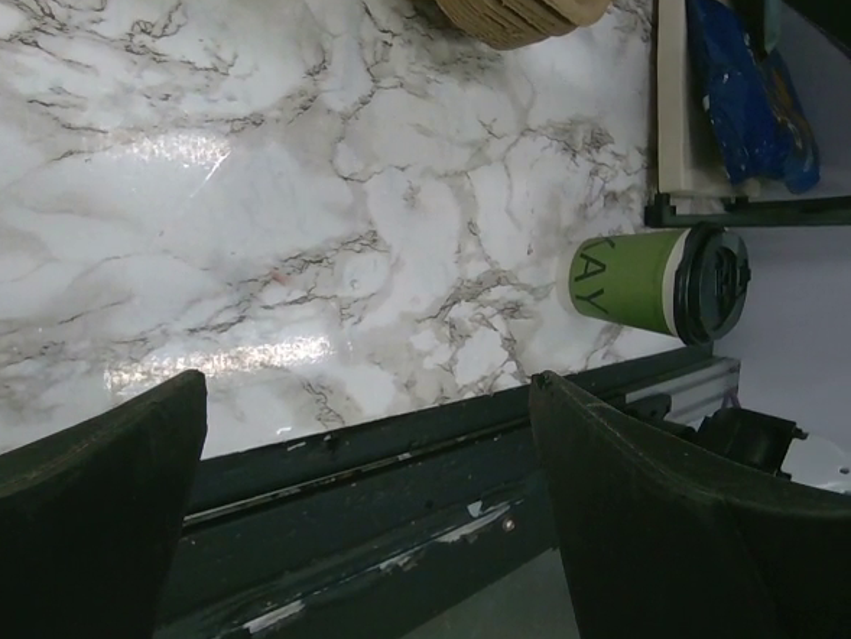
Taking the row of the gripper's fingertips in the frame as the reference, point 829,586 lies below it.
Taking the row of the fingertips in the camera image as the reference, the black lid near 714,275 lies above it.
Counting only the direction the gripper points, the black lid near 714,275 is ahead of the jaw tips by 19.1 cm.
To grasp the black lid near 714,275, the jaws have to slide right.
